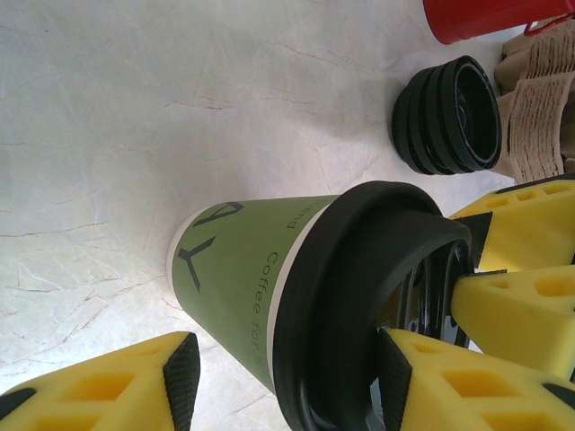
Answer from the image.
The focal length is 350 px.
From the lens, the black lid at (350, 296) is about nine centimetres away.
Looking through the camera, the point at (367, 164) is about twenty-eight centimetres away.
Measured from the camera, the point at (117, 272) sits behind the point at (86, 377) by nine centimetres.
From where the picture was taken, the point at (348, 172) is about twenty-six centimetres away.
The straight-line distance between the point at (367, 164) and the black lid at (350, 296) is twenty-one centimetres.
